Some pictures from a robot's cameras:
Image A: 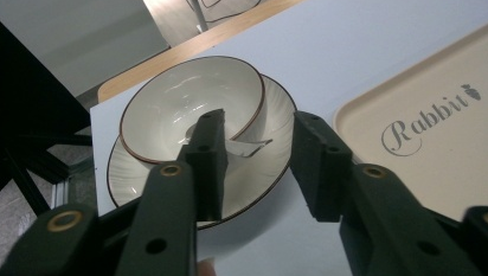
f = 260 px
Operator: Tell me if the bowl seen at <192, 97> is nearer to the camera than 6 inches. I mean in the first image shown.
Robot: no
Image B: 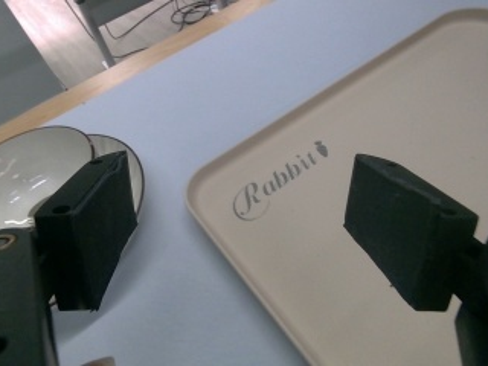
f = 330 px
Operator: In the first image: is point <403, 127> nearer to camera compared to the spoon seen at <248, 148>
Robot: no
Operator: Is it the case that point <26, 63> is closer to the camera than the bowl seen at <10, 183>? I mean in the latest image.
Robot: no
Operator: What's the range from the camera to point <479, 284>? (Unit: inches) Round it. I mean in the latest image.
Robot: Depth: 3 inches.
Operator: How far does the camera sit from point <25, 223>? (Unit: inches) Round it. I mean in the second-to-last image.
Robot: Its depth is about 45 inches.
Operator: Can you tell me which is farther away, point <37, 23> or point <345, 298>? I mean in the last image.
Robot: Point <37, 23> is more distant.
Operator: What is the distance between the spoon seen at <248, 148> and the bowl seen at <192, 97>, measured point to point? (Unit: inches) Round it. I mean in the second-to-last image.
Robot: Roughly 3 inches in a straight line.
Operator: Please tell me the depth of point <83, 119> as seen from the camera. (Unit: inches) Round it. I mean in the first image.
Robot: 41 inches.
